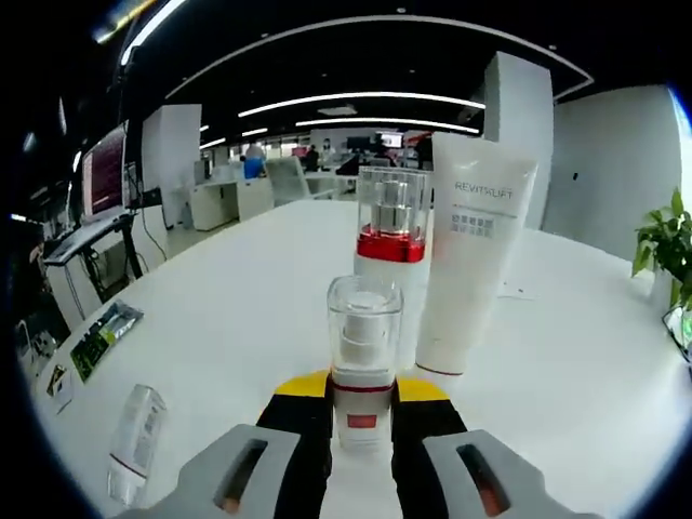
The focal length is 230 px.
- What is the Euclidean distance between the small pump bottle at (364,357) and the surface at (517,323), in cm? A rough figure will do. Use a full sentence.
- Measured in 3D, the distance from the small pump bottle at (364,357) to the surface at (517,323) is 26 centimeters.
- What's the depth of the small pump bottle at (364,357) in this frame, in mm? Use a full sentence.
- The small pump bottle at (364,357) lies at roughly 87 millimeters from the camera.
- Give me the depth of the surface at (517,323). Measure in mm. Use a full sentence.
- The estimated depth of the surface at (517,323) from the camera is 245 millimeters.
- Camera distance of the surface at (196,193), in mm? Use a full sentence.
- From where the picture was taken, the surface at (196,193) is about 2757 millimeters away.
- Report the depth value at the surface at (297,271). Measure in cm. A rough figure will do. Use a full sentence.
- The surface at (297,271) lies at roughly 36 centimeters from the camera.
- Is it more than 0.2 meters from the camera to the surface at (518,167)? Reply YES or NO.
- NO.
